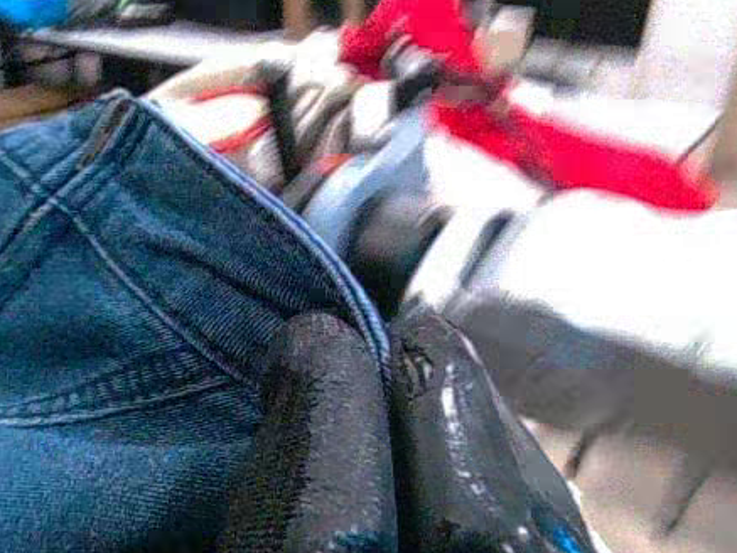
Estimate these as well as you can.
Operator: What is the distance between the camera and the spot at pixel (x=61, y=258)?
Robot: 130 mm
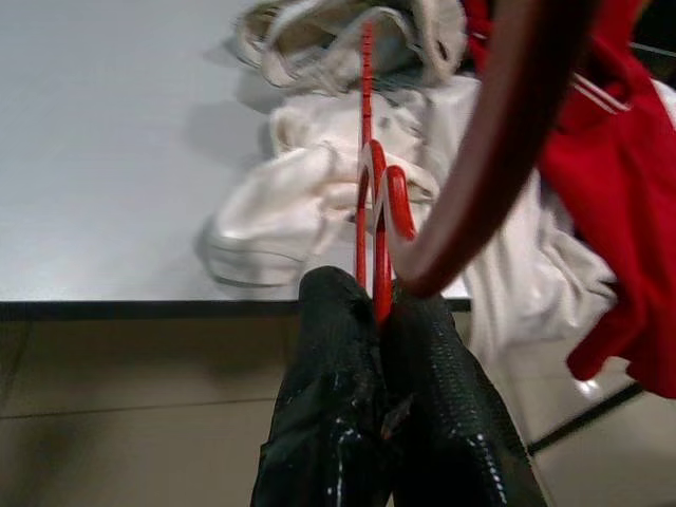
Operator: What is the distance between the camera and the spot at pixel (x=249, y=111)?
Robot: 370 mm
